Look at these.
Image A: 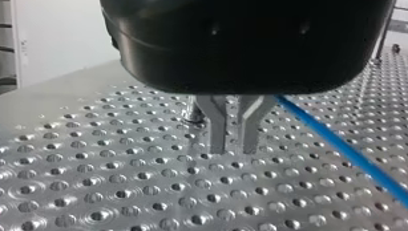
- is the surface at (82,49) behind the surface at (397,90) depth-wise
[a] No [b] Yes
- [b] Yes
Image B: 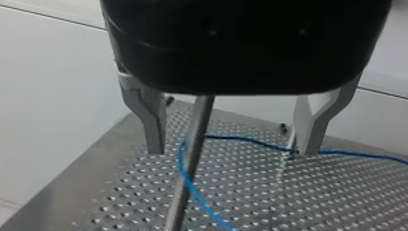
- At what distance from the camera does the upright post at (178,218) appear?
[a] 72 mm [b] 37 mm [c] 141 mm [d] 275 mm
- [d] 275 mm
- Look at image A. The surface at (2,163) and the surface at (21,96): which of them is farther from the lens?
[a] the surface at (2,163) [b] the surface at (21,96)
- [b] the surface at (21,96)
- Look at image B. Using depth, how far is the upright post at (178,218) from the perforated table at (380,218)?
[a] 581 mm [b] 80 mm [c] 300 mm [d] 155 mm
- [c] 300 mm
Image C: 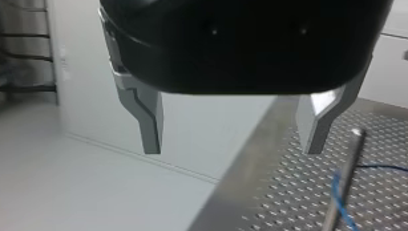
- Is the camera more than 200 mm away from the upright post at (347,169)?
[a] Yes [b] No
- [a] Yes
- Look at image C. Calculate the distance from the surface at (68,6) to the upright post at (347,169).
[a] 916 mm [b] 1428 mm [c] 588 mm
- [b] 1428 mm
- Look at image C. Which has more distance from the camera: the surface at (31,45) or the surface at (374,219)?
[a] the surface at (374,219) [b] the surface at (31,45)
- [b] the surface at (31,45)
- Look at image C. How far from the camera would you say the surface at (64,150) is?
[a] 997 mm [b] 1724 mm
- [b] 1724 mm
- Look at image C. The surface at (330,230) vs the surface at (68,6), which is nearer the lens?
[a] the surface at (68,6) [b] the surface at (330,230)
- [b] the surface at (330,230)
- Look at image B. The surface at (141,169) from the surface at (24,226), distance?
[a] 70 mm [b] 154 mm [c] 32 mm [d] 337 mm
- [b] 154 mm
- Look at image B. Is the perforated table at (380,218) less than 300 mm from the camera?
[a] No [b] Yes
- [a] No
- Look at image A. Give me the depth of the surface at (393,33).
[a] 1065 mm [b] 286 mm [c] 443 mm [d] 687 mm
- [a] 1065 mm
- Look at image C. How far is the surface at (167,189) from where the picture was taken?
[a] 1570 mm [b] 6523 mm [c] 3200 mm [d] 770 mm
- [a] 1570 mm
